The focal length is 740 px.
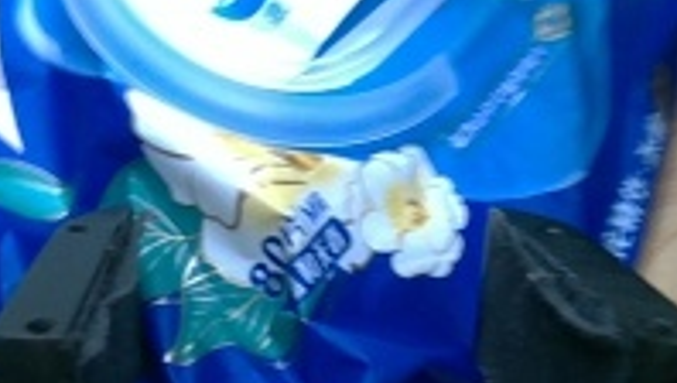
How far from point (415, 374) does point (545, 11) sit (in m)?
0.074

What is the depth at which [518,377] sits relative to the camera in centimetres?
8.7

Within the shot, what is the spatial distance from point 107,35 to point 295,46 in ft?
0.096

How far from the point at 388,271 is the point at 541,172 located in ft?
0.112

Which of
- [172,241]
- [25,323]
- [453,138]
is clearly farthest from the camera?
[453,138]

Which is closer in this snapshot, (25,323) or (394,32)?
(25,323)

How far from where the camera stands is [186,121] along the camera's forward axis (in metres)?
0.109

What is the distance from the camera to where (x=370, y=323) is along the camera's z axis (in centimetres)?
10.4

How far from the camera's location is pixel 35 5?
119mm

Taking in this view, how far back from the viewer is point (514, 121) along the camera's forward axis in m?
0.131

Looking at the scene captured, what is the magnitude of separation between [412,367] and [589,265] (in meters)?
0.029

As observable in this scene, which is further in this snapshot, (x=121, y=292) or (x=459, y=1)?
(x=459, y=1)

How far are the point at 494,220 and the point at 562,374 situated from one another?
0.021 m

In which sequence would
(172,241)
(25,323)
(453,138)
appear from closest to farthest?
(25,323) → (172,241) → (453,138)

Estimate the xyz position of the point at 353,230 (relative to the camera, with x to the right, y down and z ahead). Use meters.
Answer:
(0.002, 0.006, 0.110)

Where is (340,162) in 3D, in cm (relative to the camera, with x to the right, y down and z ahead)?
(0.0, -0.4, 11.4)

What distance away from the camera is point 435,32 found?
0.130m

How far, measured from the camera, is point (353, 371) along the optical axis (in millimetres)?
97

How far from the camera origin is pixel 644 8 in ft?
0.434

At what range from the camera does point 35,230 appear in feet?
0.334

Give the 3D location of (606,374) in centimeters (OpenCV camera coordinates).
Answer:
(2.5, 1.7, 7.2)

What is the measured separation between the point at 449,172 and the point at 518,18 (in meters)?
0.034

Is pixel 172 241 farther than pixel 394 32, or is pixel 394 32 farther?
pixel 394 32
